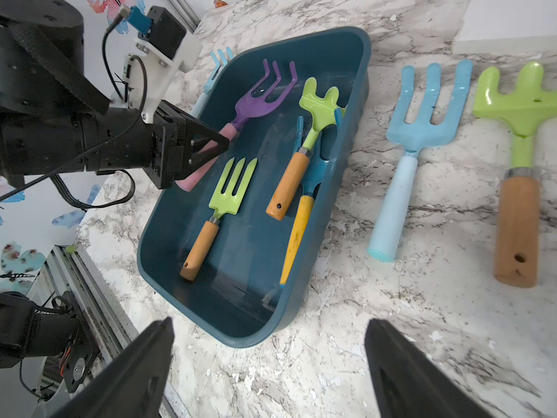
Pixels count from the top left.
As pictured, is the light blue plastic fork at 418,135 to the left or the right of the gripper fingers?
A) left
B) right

B

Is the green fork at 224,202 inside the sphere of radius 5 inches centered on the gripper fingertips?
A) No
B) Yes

A

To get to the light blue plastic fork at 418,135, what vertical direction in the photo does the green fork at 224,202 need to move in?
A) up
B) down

A

